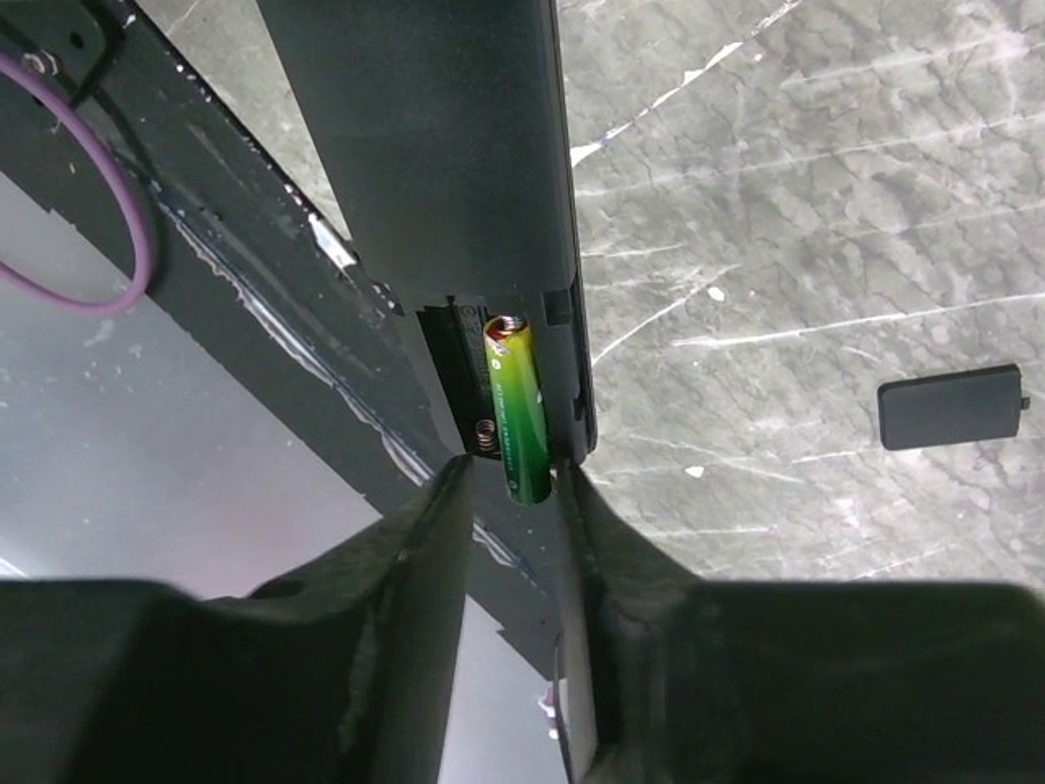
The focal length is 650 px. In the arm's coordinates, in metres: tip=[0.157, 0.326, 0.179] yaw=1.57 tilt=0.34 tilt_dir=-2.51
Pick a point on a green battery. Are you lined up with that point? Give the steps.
Green battery: pixel (520, 410)
Spot straight below the gripper: (512, 465)
Error right in the image ≈ 0.005 m
Error up in the image ≈ 0.024 m
Image right, in the arm's axes = (cos(yaw), sin(yaw)) = (cos(1.57), sin(1.57)) = (0.001, 1.000)
Image up, in the arm's axes = (-sin(yaw), cos(yaw)) = (-1.000, 0.001)
Move = error right · image right + error up · image up = 0.005 · (0.001, 1.000) + 0.024 · (-1.000, 0.001) = (-0.024, 0.005) m
Goal = tip + move = (0.157, 0.326) + (-0.024, 0.005) = (0.133, 0.331) m
Length of the move = √((-0.024)² + 0.005²) = 0.025 m
Lined up (within 0.02 m)? 0.025 ≥ 0.02, so no
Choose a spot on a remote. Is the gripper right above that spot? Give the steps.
Remote: pixel (440, 165)
Spot straight below the gripper: (512, 465)
Error right in the image ≈ -0.003 m
Error up in the image ≈ 0.075 m
Image right, in the arm's axes = (cos(yaw), sin(yaw)) = (cos(1.57), sin(1.57)) = (0.001, 1.000)
Image up, in the arm's axes = (-sin(yaw), cos(yaw)) = (-1.000, 0.001)
Move = error right · image right + error up · image up = -0.003 · (0.001, 1.000) + 0.075 · (-1.000, 0.001) = (-0.075, -0.003) m
Goal = tip + move = (0.157, 0.326) + (-0.075, -0.003) = (0.082, 0.323) m
Length of the move = √((-0.075)² + (-0.003)²) = 0.075 m
Lined up (within 0.02 m)? 0.075 ≥ 0.02, so no
